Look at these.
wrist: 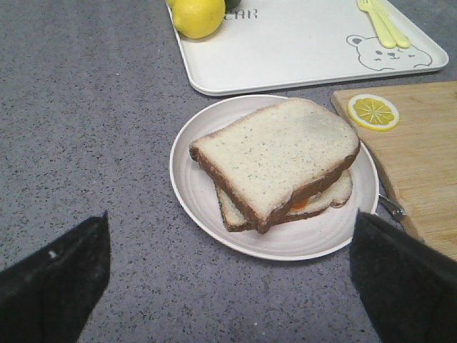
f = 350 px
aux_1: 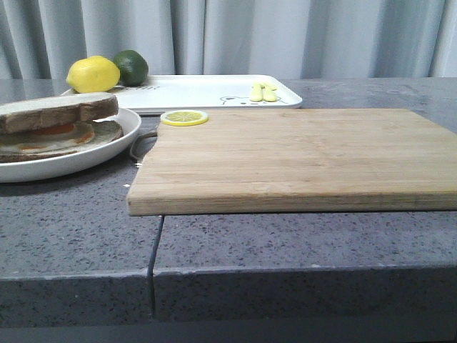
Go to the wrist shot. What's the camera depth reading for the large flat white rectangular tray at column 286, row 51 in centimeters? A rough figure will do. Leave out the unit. 51
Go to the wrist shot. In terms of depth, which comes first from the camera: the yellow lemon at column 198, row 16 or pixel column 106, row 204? pixel column 106, row 204
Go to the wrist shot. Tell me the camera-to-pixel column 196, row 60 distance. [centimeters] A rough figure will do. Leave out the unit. 48
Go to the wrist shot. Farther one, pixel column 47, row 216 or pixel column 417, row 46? pixel column 417, row 46
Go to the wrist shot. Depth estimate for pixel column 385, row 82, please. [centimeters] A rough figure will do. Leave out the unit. 48
